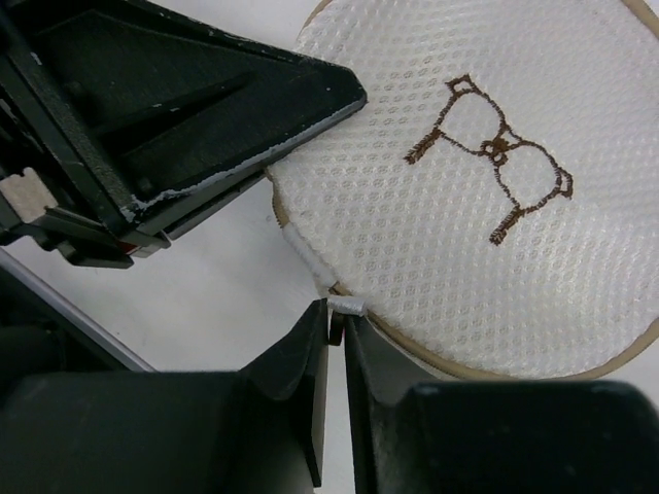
### Tell me the distance from the viewpoint to the point at column 590, row 187. Measure in mm. Just the number.
141

### Camera distance of the point at column 157, row 270 in mm? Just the number.
307

### I'm trying to tell which is farther from the camera, the point at column 82, row 233 or the point at column 338, row 108.
point at column 338, row 108

### What's the depth of the point at column 75, row 331 in this frame in mm? Just the number.
317

